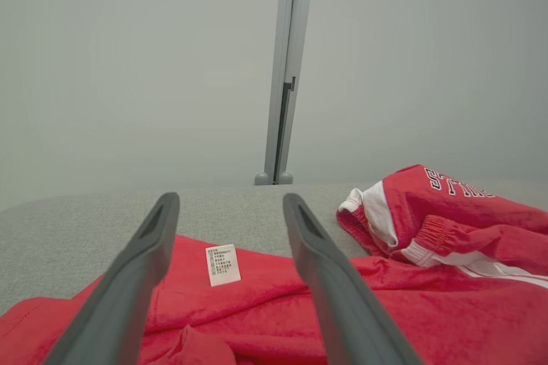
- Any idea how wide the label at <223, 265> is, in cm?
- 2.5 centimetres
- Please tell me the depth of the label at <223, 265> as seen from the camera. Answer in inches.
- 9.1 inches
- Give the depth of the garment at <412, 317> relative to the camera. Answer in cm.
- 19.0 centimetres
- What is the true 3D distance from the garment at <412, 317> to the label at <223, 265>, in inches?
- 5.7 inches
